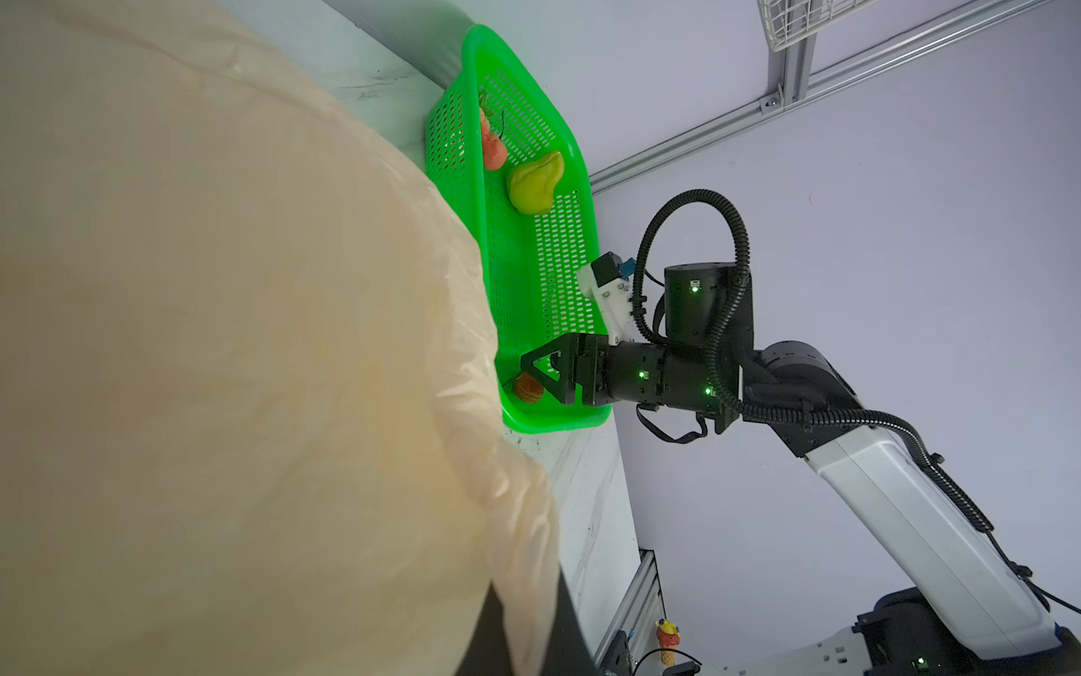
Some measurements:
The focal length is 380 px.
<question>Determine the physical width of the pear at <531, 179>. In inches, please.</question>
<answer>Maybe 3.0 in.</answer>
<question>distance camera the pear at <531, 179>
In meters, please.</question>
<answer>It's roughly 0.500 m from the lens.</answer>
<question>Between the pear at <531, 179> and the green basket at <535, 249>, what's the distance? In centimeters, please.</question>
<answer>That's roughly 9.4 cm.</answer>
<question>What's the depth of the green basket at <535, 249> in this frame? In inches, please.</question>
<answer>Approximately 21.9 in.</answer>
